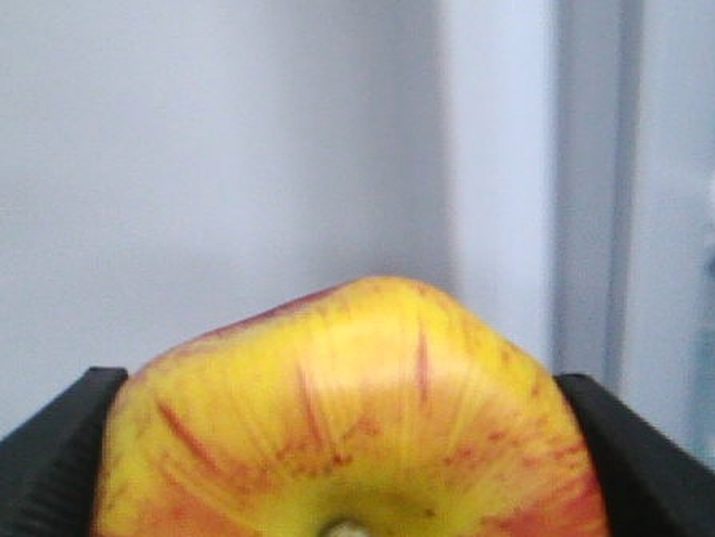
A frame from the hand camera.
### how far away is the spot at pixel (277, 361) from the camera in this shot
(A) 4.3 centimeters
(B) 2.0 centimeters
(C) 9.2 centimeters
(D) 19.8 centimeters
C

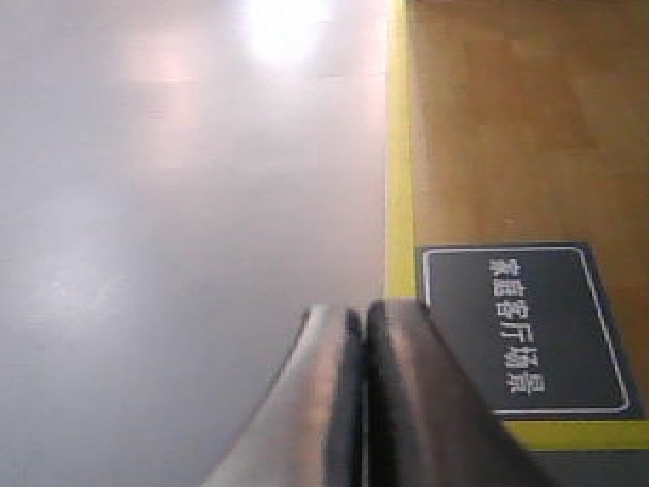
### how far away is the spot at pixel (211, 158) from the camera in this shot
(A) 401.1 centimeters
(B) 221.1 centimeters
B

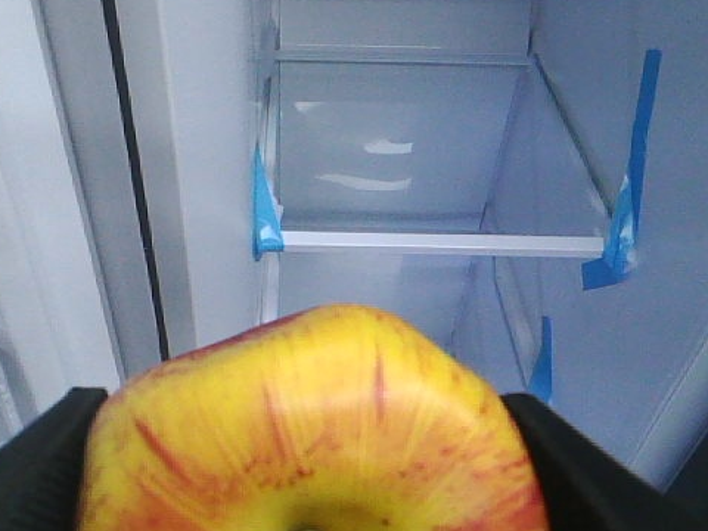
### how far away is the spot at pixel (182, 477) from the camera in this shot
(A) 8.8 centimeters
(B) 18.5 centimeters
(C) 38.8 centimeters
A

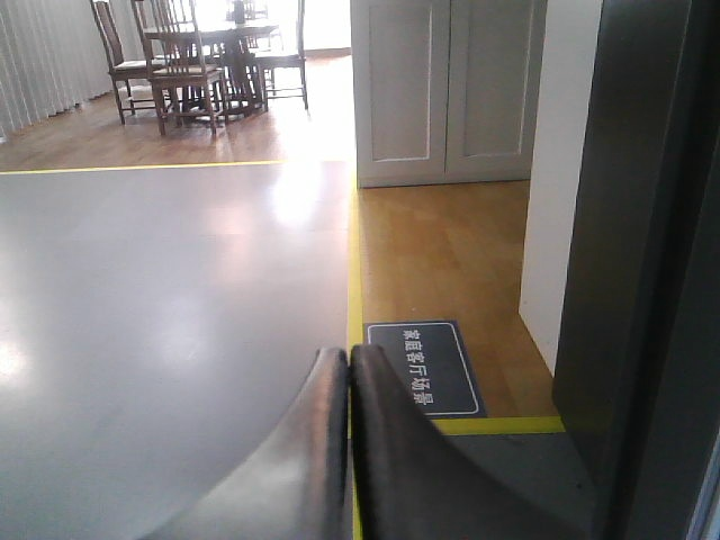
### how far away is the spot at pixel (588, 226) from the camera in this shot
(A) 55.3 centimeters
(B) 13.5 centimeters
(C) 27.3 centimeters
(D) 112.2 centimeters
D

